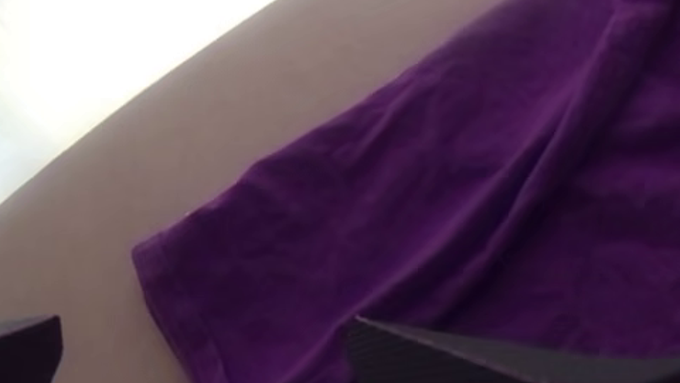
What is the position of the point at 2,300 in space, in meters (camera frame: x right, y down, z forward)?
(-0.228, 0.076, 0.271)

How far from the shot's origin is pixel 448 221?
0.842 ft

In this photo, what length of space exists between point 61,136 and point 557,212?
48.0 centimetres

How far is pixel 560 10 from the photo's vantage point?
33.1 cm

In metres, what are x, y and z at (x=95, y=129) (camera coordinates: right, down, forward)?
(-0.182, -0.049, 0.334)

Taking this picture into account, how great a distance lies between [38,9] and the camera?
37.0 cm

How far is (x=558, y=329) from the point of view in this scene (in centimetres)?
23.2

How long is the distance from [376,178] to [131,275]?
0.157 m

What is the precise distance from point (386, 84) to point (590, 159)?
0.465 feet

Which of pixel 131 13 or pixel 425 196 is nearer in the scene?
pixel 425 196

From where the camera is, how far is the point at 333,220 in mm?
266

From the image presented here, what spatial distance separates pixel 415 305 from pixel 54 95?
1.359ft

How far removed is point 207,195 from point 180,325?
8.8cm

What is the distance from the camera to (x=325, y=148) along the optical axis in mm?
286

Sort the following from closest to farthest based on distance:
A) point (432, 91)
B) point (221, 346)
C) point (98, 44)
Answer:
1. point (221, 346)
2. point (432, 91)
3. point (98, 44)

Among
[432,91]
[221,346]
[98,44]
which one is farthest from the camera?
[98,44]

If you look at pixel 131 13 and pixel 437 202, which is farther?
pixel 131 13

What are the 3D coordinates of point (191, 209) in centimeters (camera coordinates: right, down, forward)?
(-9.1, 1.1, 29.0)

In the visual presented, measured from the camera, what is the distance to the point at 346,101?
0.317 meters

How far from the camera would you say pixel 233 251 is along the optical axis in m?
0.256

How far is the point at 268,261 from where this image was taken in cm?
25.5

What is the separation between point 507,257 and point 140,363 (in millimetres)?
210
